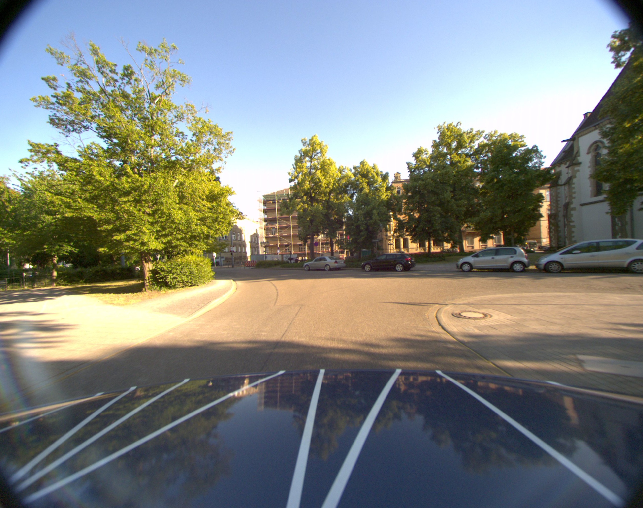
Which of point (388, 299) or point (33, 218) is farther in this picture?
point (33, 218)

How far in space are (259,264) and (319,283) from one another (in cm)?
2384

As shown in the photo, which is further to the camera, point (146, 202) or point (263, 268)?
point (263, 268)

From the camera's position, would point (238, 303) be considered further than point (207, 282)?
No

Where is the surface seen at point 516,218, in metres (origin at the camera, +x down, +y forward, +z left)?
(-2.56, 15.28, -13.08)

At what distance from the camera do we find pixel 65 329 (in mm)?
6165

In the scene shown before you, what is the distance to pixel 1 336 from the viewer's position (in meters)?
5.69

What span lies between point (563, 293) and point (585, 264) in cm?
512

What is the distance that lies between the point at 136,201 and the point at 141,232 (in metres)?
1.72

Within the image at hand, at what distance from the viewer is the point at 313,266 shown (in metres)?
22.3

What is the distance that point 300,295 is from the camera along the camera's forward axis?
9459 millimetres

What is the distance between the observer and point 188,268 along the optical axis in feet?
38.1

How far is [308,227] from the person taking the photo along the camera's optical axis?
31525mm

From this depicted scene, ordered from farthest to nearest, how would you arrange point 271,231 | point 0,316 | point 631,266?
point 271,231 > point 631,266 > point 0,316

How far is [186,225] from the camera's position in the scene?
10046 millimetres

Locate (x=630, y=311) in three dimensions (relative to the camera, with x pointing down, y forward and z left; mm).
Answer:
(1319, 5439, -7407)

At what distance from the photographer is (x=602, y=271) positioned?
10468 mm

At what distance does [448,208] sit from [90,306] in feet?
91.8

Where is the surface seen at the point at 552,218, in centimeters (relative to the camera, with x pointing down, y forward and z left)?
(-540, 3191, -3248)

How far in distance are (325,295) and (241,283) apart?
8.56 metres

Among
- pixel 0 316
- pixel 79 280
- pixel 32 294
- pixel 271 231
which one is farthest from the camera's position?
pixel 271 231

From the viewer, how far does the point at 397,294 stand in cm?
876

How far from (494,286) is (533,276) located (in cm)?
422
